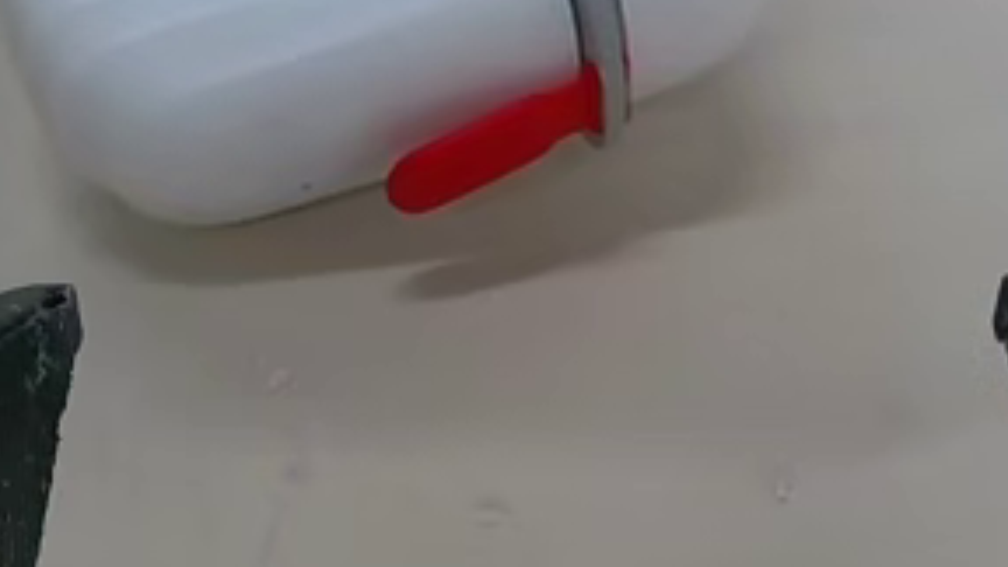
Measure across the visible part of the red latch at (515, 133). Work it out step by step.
Physical size ≈ 3.2 cm
Edges: (388, 197), (601, 91)
Size in pixels = √((601 - 388)² + (197 - 91)²) = 238 px
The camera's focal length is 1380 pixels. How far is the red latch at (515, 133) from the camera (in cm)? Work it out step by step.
Depth = focal length · physical size / size in pixels = 1380 · 3.2 / 238 = 18.6 cm
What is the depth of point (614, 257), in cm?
19.5
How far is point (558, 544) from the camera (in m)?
0.16
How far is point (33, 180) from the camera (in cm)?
20.7
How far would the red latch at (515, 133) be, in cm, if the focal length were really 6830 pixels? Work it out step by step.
Depth = focal length · physical size / size in pixels = 6830 · 3.2 / 238 = 91.8 cm
